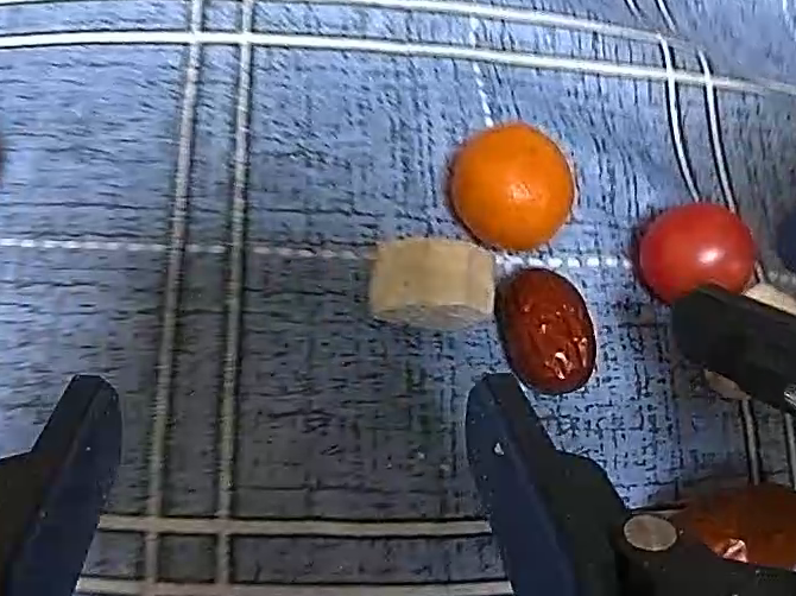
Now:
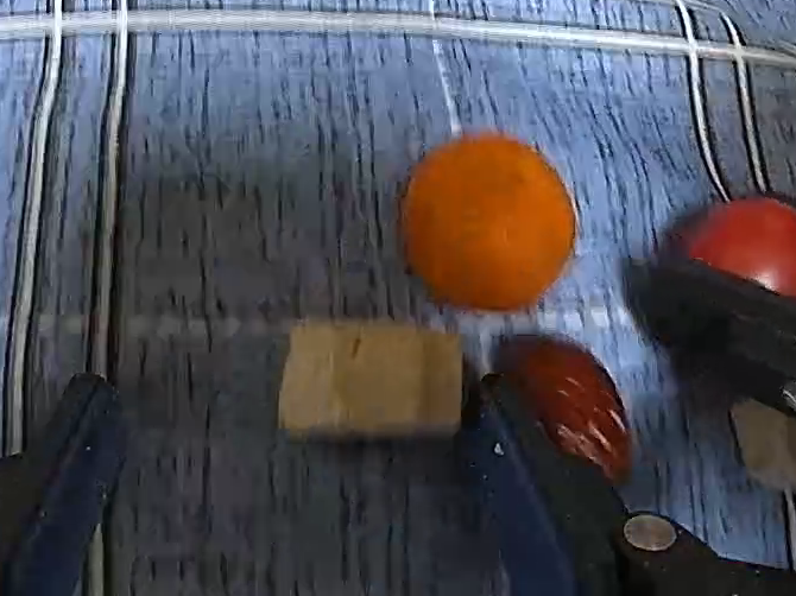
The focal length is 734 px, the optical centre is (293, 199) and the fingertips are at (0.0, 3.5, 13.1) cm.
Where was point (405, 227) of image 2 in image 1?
[452, 191]
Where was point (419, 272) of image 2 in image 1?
[462, 223]
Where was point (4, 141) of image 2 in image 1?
[157, 120]
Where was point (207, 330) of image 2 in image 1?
[312, 256]
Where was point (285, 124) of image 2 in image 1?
[367, 117]
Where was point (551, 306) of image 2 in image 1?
[557, 253]
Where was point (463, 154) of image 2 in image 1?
[493, 137]
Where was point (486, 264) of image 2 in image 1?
[509, 211]
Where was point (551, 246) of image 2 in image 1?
[555, 202]
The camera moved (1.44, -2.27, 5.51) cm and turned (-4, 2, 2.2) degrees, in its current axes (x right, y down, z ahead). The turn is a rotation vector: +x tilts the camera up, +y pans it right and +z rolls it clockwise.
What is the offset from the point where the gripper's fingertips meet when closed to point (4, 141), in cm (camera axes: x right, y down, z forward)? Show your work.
Match in image 1: (157, 120)
Lens distortion: too large to triangulate
Estimated depth: about 14.6 cm
Right of the camera: about -6.1 cm
Down from the camera: about -1.2 cm
From the fingertips = (right, down, depth) - fingertips = (-6.1, -1.2, 14.6) - (0.0, 3.5, 13.1) = (-6.1, -4.7, 1.5) cm
Would the fingertips close on that exact spot? no
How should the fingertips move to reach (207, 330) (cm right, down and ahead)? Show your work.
Match in image 1: (312, 256)
Lens distortion: small
With the camera's turn undone = (312, 256) rotated by (4, -2, -2.2) degrees = (288, 204)
Parallax in y = 204 - 330 = -126 px
Pixels from centre = 204 - 199 = 5 px
Depth = (focal length * move down - pixels from centre * move ahead) / parallax = (734 * (-2.27) - 5 * 5.51) / (-126) = (-1666.18 - 27.55) / (-126) = -1693.73 / (-126) = 13.4 cm
Right of the camera = (x - centre x) * depth / focal length = (207 - 293) * 13.4 / 734 = -1.6 cm
Down from the camera = (y - centre y) * depth / focal length = (330 - 199) * 13.4 / 734 = 2.4 cm
From the fingertips = (right, down, depth) - fingertips = (-1.6, 2.4, 13.4) - (0.0, 3.5, 13.1) = (-1.6, -1.1, 0.3) cm
Would the fingertips close on that exact spot? maybe
